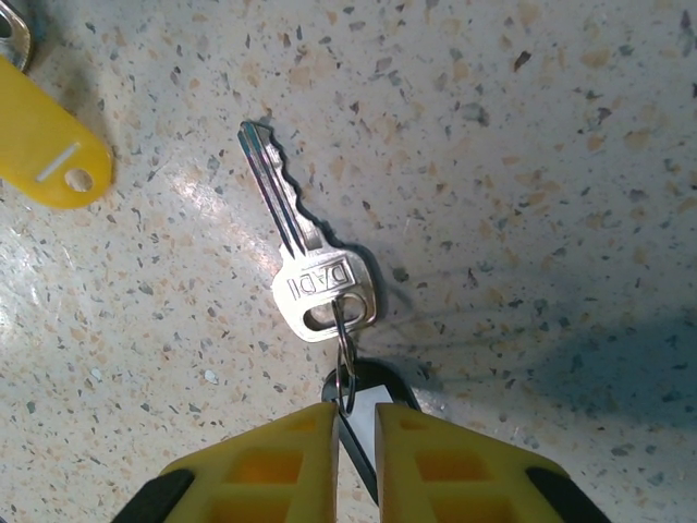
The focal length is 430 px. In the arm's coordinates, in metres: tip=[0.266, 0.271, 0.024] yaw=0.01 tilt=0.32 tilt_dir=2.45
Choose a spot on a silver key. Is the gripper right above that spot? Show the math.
Silver key: pixel (305, 268)
Going straight down, the gripper lands at: (367, 396)
Gap right in the image ≈ -0.016 m
Gap up in the image ≈ 0.031 m
Image right, in the arm's axes = (cos(yaw), sin(yaw)) = (cos(0.01), sin(0.01)) = (1.000, 0.010)
Image up, in the arm's axes = (-sin(yaw), cos(yaw)) = (-0.010, 1.000)
Move = gap right × image right + gap up × image up = -0.016 × (1.000, 0.010) + 0.031 × (-0.010, 1.000) = (-0.016, 0.031) m
New position = tip + move = (0.266, 0.271) + (-0.016, 0.031) = (0.250, 0.302) m
Length of the move = √((-0.016)² + 0.031²) = 0.035 m
Lined up (within 0.02 m)? 0.035 ≥ 0.02, so no
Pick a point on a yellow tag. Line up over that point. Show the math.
Yellow tag: pixel (49, 153)
Going straight down, the gripper lands at: (367, 396)
Gap right in the image ≈ -0.074 m
Gap up in the image ≈ 0.059 m
Image right, in the arm's axes = (cos(yaw), sin(yaw)) = (cos(0.01), sin(0.01)) = (1.000, 0.010)
Image up, in the arm's axes = (-sin(yaw), cos(yaw)) = (-0.010, 1.000)
Move = gap right × image right + gap up × image up = -0.074 × (1.000, 0.010) + 0.059 × (-0.010, 1.000) = (-0.075, 0.058) m
New position = tip + move = (0.266, 0.271) + (-0.075, 0.058) = (0.191, 0.329) m
Length of the move = √((-0.075)² + 0.058²) = 0.095 m
Lined up before moving (within 0.02 m)? 0.095 ≥ 0.02, so no
